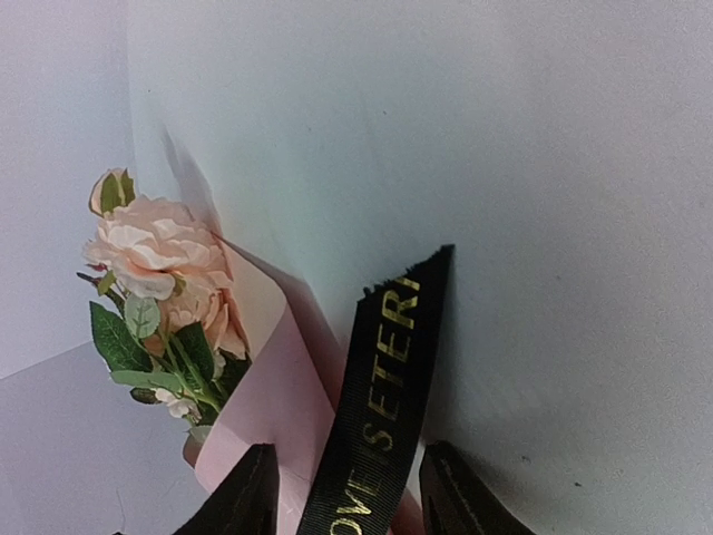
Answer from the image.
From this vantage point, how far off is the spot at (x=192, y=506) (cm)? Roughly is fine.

60 centimeters.

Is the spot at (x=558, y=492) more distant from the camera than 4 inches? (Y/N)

N.

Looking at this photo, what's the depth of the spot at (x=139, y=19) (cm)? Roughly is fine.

21 centimeters.

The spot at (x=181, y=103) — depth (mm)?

177 millimeters.

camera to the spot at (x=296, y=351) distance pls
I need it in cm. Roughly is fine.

12 centimeters.

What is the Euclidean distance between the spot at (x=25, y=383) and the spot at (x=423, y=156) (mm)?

916 millimeters.

